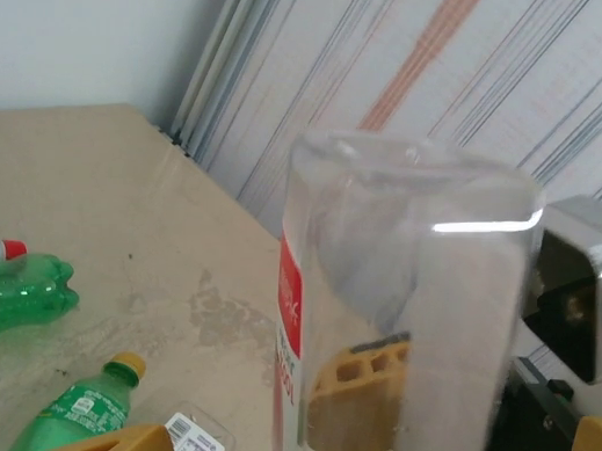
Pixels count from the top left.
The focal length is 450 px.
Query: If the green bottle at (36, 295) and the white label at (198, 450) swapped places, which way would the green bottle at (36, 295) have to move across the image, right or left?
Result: Right
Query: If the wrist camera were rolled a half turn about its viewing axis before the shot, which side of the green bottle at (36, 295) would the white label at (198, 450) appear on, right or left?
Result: Left
